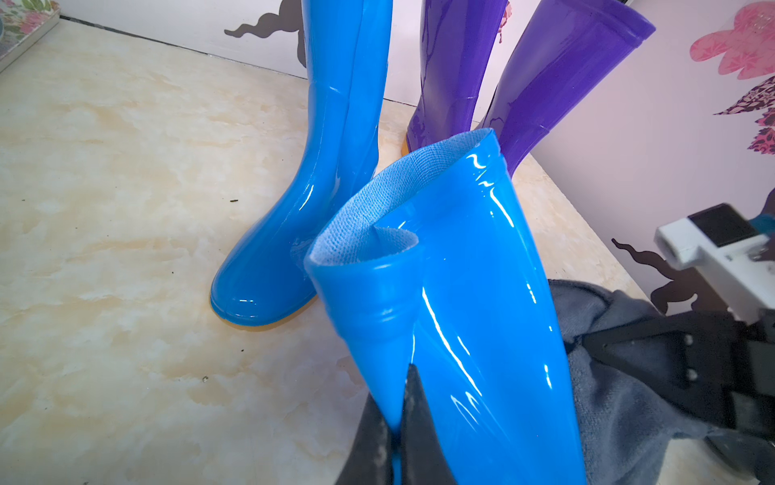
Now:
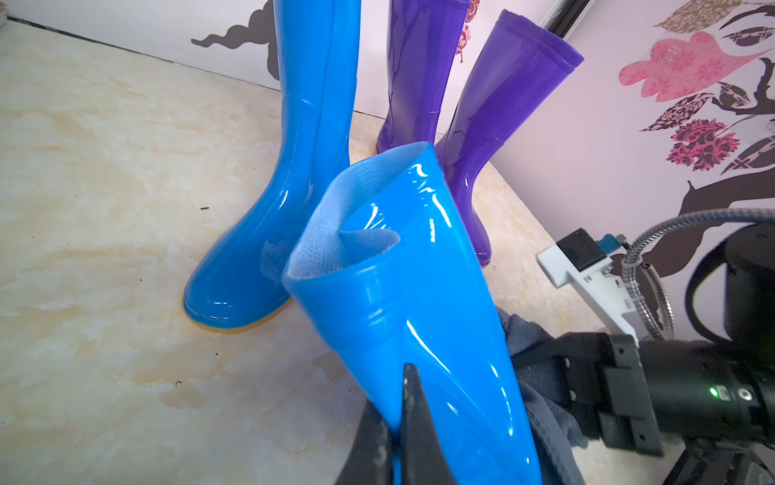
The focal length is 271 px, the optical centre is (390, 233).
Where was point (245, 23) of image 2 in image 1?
[275, 11]
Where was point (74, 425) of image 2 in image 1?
[109, 415]
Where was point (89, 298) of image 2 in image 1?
[125, 289]
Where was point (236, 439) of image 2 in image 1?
[259, 440]
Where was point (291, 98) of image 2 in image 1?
[318, 88]
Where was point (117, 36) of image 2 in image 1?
[157, 30]
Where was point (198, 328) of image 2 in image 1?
[225, 324]
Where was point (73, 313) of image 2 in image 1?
[110, 303]
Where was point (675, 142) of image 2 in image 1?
[761, 127]
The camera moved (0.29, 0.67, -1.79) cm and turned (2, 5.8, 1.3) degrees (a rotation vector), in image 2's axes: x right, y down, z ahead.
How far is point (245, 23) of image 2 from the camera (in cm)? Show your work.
Match in image 1: (275, 11)
Lens distortion: small, but non-square pixels can throw off triangulation
Depth ≈ 47.8 cm
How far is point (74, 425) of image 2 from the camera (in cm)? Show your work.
Match in image 1: (109, 415)
Lens distortion: small, but non-square pixels can throw off triangulation
Depth ≈ 16.5 cm
